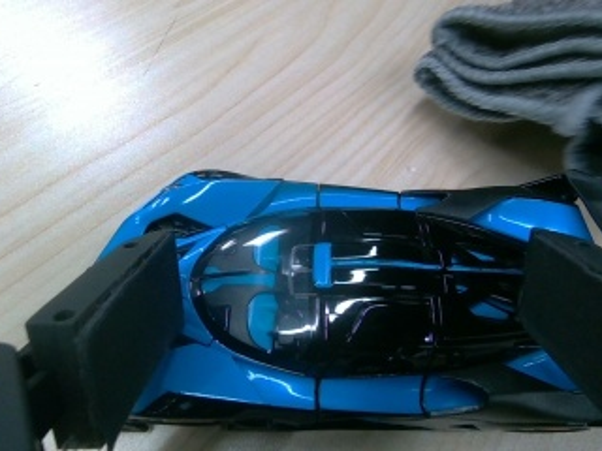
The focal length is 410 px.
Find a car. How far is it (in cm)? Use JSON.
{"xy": [352, 329], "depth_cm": 9.4}
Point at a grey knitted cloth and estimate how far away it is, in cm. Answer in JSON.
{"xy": [586, 66], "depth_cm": 12.9}
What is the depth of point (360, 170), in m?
0.156
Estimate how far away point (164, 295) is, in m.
0.082
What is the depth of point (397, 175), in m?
0.157
